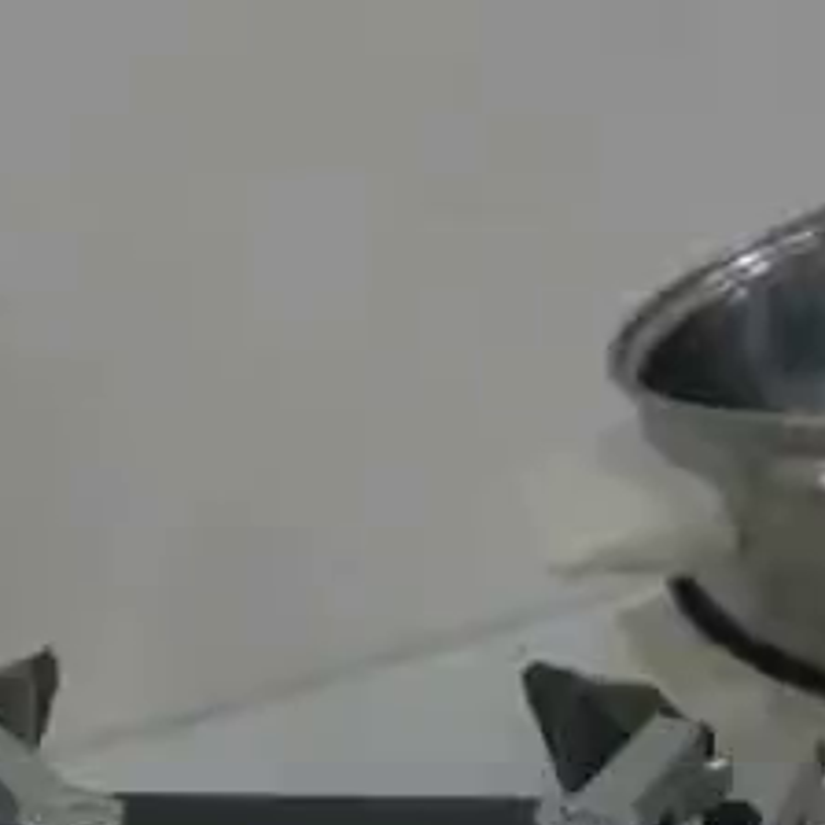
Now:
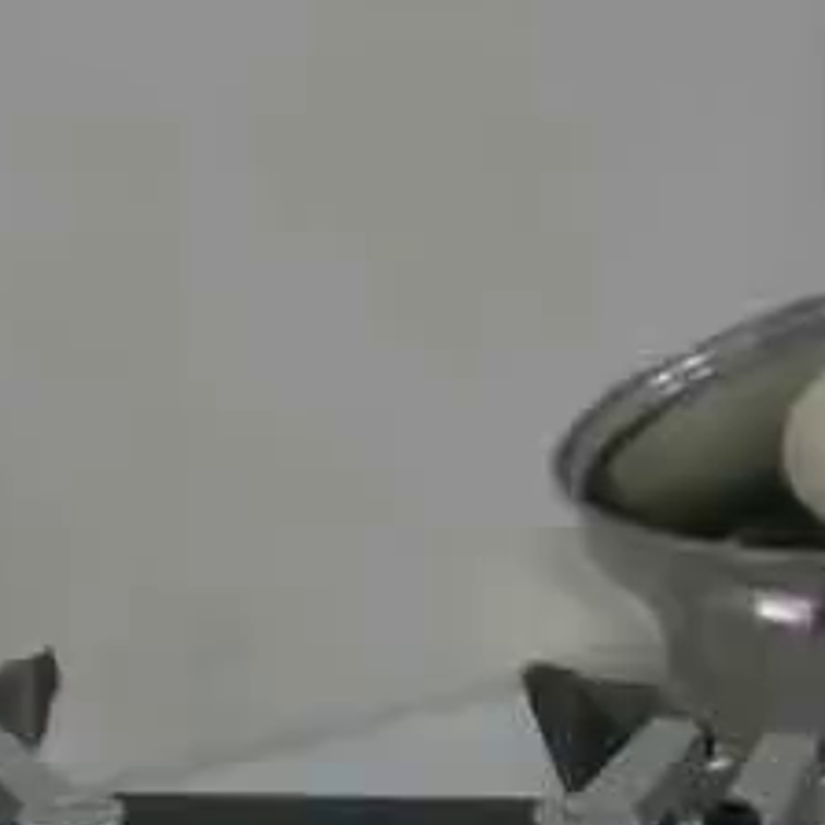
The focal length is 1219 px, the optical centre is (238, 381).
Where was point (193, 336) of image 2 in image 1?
[232, 271]
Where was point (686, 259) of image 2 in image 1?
[731, 170]
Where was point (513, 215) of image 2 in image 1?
[552, 133]
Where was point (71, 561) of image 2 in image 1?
[120, 501]
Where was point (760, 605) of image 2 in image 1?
out of view
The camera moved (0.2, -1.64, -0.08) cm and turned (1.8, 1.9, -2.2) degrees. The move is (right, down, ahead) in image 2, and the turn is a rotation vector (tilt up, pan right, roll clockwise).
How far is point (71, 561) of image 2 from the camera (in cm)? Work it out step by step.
In image 1: (120, 501)
Lens distortion: small
Corrected for the turn = (120, 501) rotated by (-1.8, -1.9, 2.2) degrees = (73, 535)
Parallax in y = 535 - 561 = -26 px
Pixels from centre = 535 - 381 = 154 px
Depth = (focal length * move down - pixels from centre * move ahead) / parallax = (1219 * (-1.64) - 154 * (-0.08)) / (-26) = (-1999.16 - (-12.32)) / (-26) = -1986.84 / (-26) = 76.4 cm
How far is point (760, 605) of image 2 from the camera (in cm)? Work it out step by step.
In image 1: out of view, so can't triangulate
Depth by eye ~ 26.1 cm
